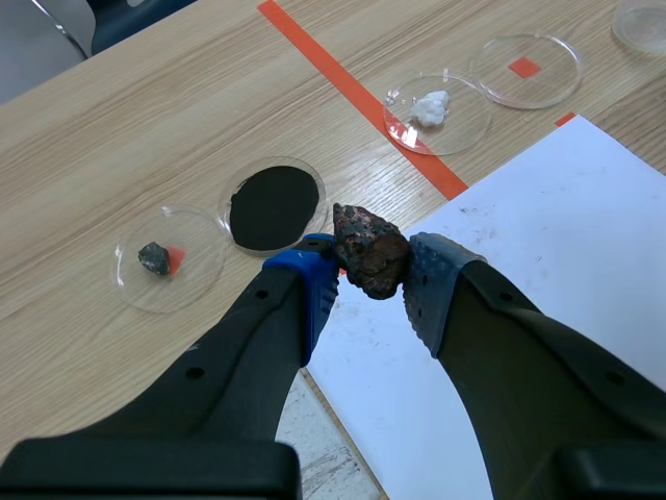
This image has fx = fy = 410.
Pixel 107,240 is 0.0cm above the tabletop.
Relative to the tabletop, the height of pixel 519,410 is 17.7cm.
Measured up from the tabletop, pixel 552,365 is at 19.3cm.
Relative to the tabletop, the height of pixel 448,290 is 16.4cm.
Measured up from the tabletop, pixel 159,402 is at 20.9cm.
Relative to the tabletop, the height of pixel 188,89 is 0.0cm.
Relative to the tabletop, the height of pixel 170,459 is 22.6cm.
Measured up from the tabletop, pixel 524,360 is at 18.4cm.
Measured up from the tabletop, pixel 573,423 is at 19.3cm.
